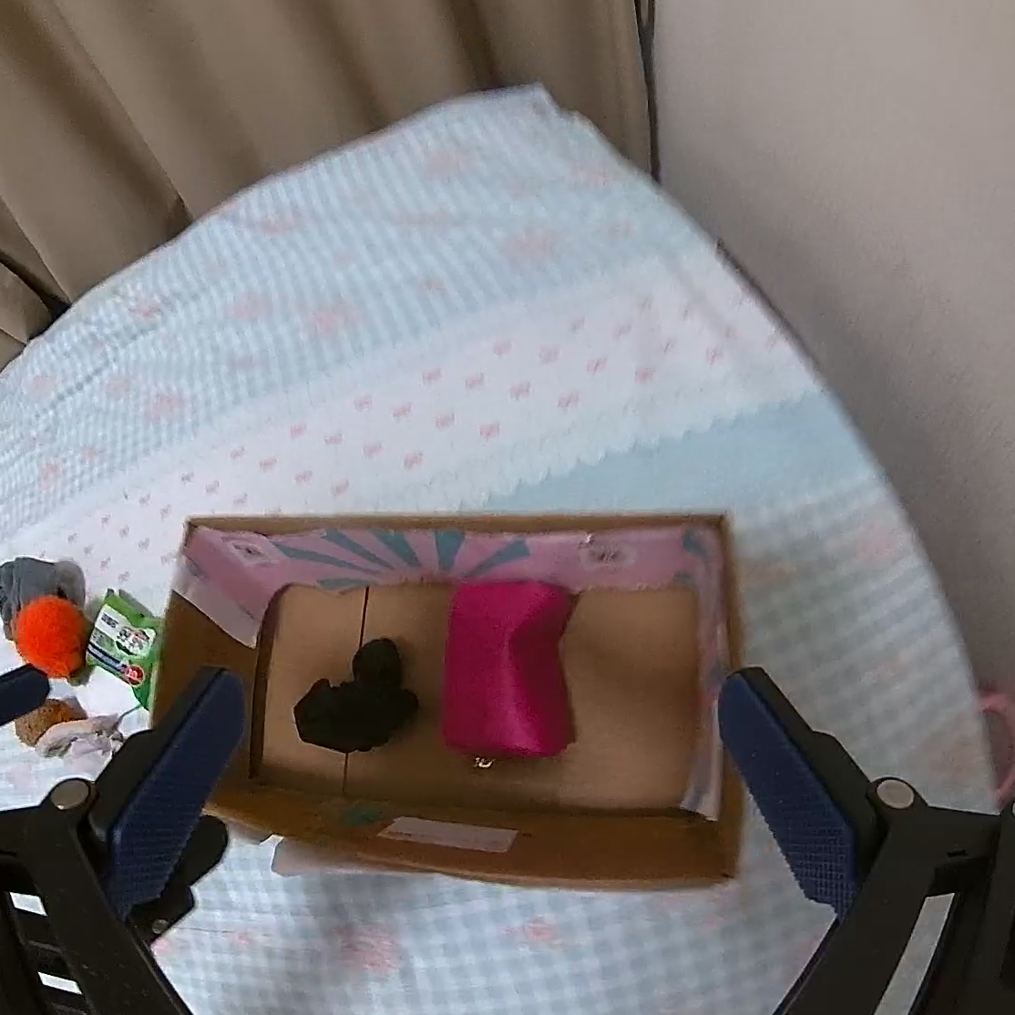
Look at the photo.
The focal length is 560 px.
### Was the camera aimed too far right to have the orange pompom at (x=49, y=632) centred?
yes

### Turning the picture a quarter turn clockwise, is the orange pompom then above or below the magenta pouch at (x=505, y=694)?
above

### Assuming the lens faces south, is the green packet at (x=125, y=640) east or west of the magenta pouch?
east

